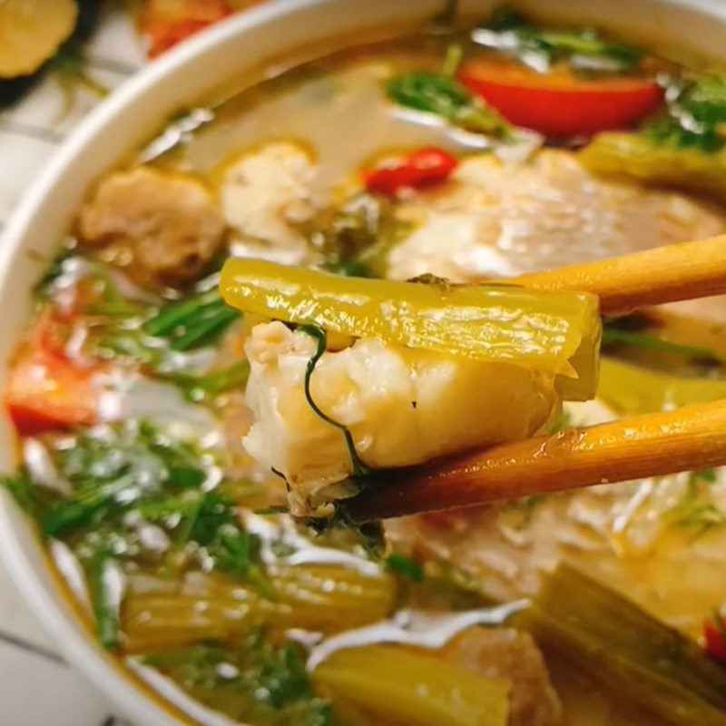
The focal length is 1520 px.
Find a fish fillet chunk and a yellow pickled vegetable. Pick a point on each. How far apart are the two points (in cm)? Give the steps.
Fish fillet chunk: at (377, 409), depth ≈ 21.3 cm
Yellow pickled vegetable: at (432, 317), depth ≈ 21.2 cm
Gap in the image plane ≈ 1.5 cm
Depth gap = 21.3 − 21.2 = 0.1 cm
Straight-line distance = √(gap in the image plane² + depth gap²) = √(1.5² + 0.1²) = 1.5 cm
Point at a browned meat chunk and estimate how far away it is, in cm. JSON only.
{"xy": [154, 225], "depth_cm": 31.4}
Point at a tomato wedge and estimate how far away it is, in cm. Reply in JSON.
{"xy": [560, 97], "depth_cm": 32.9}
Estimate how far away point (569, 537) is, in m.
0.290
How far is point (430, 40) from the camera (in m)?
0.348
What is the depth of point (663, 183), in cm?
31.8
